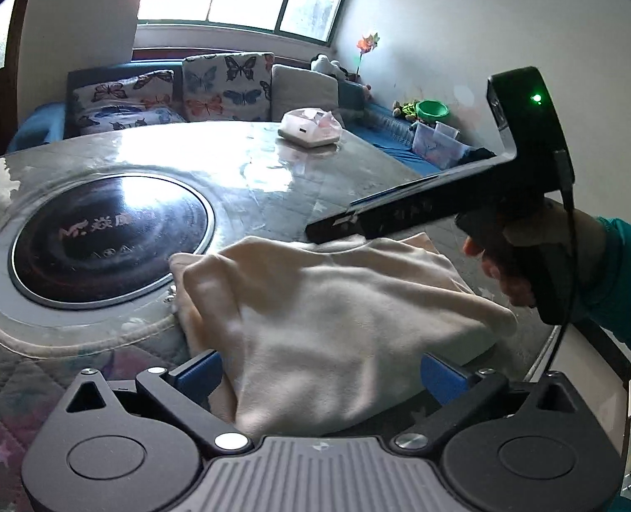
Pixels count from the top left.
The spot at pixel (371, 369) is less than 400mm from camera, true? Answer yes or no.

Yes.

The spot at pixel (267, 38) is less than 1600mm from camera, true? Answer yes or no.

No.

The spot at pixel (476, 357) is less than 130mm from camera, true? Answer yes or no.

No.

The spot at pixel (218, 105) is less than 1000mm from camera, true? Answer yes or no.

No.

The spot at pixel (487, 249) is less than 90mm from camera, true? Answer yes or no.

No.

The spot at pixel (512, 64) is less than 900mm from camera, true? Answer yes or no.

No.

